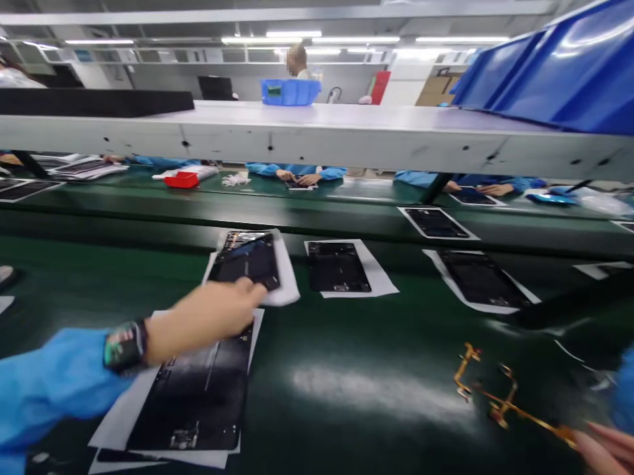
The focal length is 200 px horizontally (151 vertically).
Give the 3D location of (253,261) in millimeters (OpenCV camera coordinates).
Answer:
(-128, 63, 392)

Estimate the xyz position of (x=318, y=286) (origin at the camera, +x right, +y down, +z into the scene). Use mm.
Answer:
(0, 168, 531)

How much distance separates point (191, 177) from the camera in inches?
36.28

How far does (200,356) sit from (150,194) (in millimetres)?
901

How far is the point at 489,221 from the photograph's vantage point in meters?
0.938

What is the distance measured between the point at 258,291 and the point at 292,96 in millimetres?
618

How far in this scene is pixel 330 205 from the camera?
0.893m

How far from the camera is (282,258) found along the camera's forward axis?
0.373 meters

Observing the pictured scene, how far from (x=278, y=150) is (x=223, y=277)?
30.0 centimetres

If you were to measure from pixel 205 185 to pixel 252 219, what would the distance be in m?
0.465

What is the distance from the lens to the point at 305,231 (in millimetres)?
726

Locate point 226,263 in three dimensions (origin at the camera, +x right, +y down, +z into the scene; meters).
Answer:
(-0.201, 0.076, 0.424)

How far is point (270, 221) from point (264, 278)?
469 millimetres

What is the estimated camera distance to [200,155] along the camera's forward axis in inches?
9.09

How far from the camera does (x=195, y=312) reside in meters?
0.194

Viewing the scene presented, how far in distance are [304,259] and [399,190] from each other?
888 millimetres

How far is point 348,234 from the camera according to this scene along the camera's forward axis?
0.745 m

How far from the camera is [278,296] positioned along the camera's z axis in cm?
27.6
